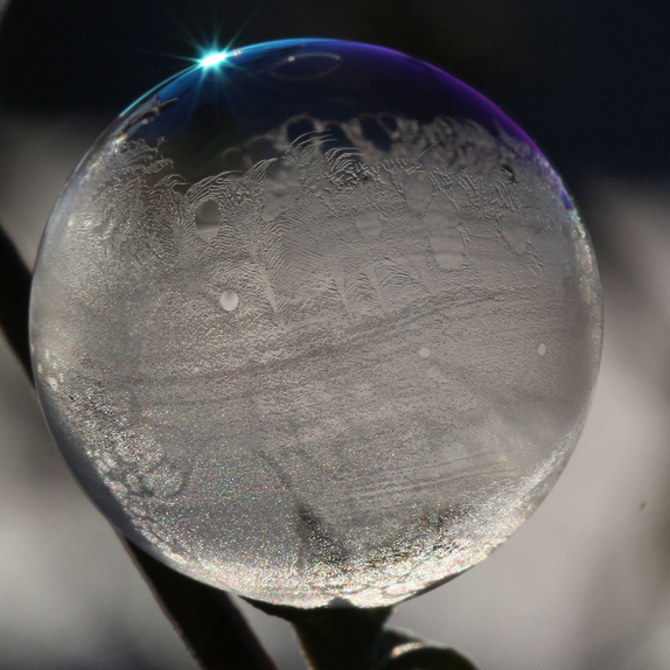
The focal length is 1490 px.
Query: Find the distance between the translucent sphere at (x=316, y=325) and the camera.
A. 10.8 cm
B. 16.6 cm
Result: A
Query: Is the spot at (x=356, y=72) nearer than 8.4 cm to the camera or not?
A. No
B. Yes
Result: A
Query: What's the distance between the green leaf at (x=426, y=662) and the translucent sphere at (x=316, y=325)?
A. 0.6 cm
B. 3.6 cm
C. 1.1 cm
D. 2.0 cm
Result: B
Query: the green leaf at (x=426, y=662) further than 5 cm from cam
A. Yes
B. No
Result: A
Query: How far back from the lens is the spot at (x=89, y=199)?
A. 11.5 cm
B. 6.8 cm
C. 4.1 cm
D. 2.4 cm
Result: A
